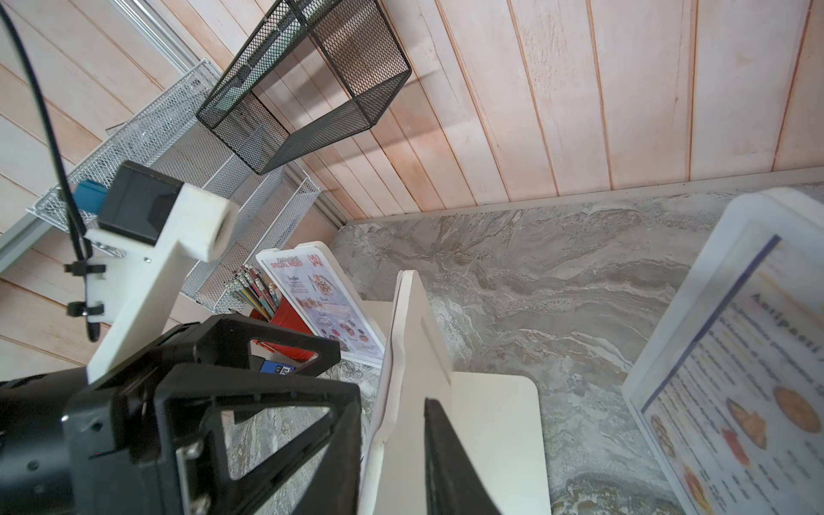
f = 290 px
Current distance from fingertips to the white plastic holder at [138, 285]? A rough figure will do.
Answer: 5 in
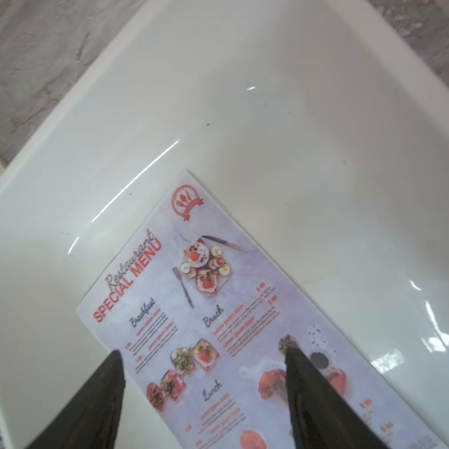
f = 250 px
Current distance from fingertips to the large shallow white tray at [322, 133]? A rough figure will do.
Answer: 5 in
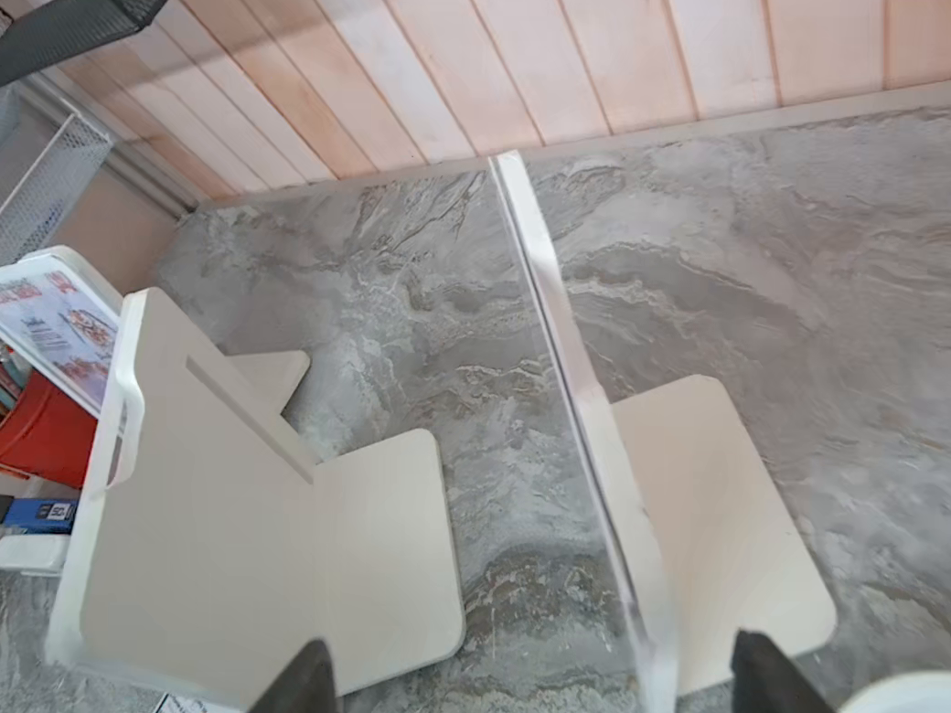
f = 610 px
Current distance from fingertips to the white plastic holder at [243, 546]? A rough figure will do.
Answer: 12 in
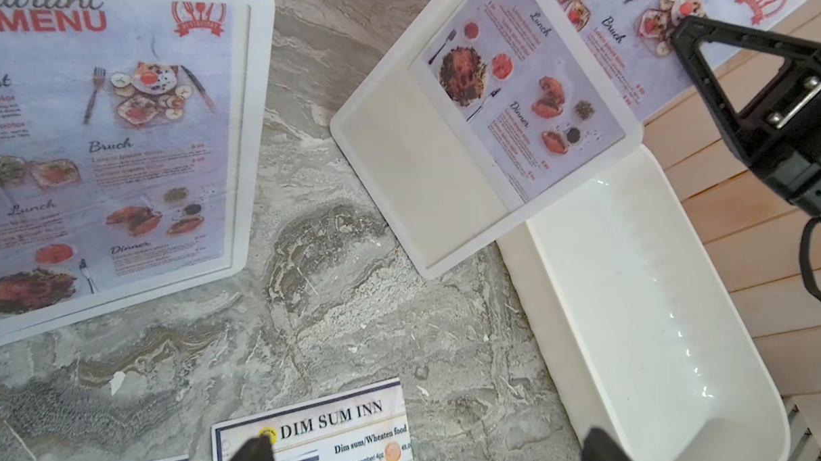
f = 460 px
Current distance from fingertips to the white menu holder at [422, 162]? A rough figure will do.
Answer: 11 in
